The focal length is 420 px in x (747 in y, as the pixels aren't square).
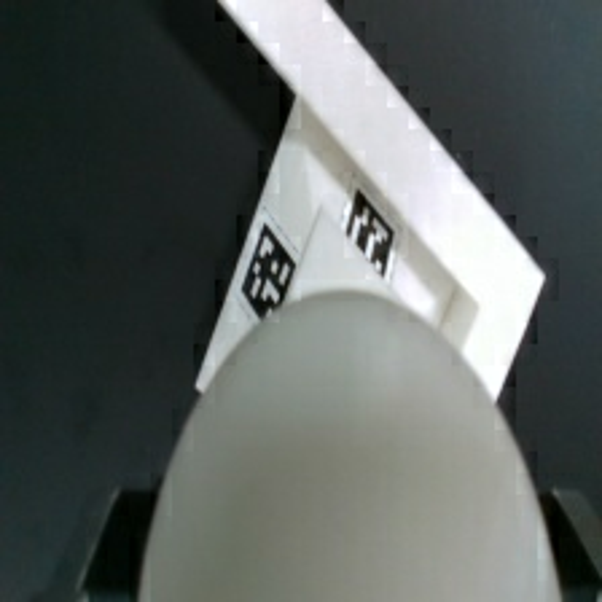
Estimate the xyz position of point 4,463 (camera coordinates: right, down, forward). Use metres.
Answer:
(-0.143, 0.045, 0.202)

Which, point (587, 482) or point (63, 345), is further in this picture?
point (587, 482)

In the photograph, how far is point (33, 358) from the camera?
0.196 meters

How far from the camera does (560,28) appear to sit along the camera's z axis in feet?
0.629

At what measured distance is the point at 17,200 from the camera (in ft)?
0.613

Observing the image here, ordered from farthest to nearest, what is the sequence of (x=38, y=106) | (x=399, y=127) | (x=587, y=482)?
(x=587, y=482) → (x=38, y=106) → (x=399, y=127)

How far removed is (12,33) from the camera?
17.8 centimetres

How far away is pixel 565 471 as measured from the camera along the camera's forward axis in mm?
221

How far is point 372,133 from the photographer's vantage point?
6.39 inches

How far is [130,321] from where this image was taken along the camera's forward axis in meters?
0.197

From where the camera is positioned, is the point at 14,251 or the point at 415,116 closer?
the point at 415,116

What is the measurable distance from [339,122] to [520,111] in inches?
3.64

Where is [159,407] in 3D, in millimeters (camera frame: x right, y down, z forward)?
(-69, 30, 203)

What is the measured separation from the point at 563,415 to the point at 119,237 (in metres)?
0.222

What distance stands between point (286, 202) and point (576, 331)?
0.491ft

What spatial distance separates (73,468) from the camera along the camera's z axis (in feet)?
0.670

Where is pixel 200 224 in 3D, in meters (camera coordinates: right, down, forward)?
(-0.048, -0.018, 0.193)

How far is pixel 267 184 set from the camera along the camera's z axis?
183mm

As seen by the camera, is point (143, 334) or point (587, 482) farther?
point (587, 482)

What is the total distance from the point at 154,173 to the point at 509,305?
15.5 cm

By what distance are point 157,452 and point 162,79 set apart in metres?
0.098

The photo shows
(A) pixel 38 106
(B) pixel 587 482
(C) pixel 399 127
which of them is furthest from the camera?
(B) pixel 587 482

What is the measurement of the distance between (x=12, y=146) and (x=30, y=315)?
0.043 metres
